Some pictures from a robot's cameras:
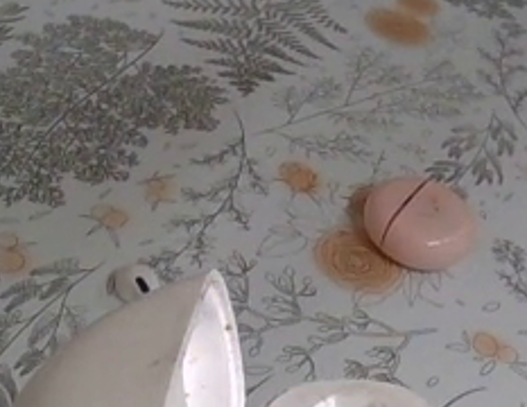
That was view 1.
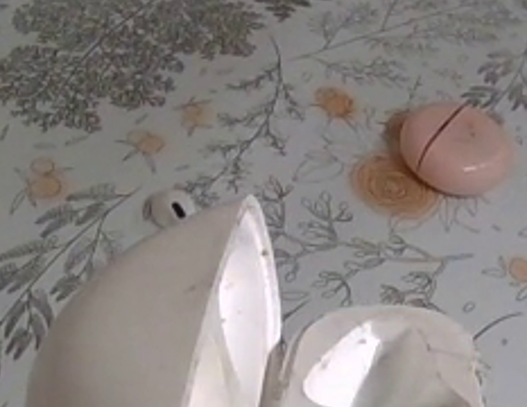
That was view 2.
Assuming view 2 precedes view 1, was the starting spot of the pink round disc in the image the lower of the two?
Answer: no
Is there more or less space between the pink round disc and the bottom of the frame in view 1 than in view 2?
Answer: less
